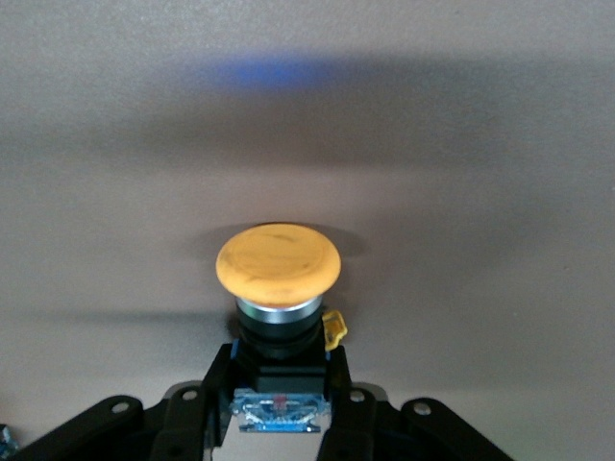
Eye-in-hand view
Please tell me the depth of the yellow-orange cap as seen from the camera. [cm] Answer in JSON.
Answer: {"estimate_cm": 11.2}
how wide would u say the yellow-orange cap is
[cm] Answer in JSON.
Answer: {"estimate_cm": 3.8}
